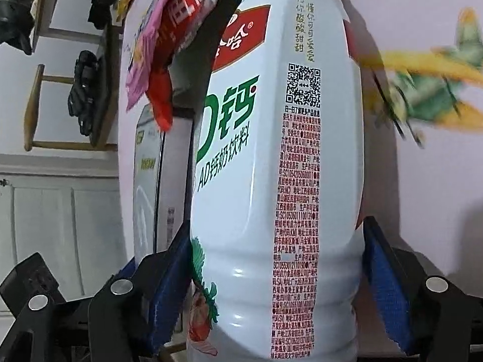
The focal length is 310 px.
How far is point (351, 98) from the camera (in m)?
0.105
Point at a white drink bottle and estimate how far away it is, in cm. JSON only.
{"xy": [274, 171], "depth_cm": 9.1}
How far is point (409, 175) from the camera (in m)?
0.114
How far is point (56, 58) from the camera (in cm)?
124.9
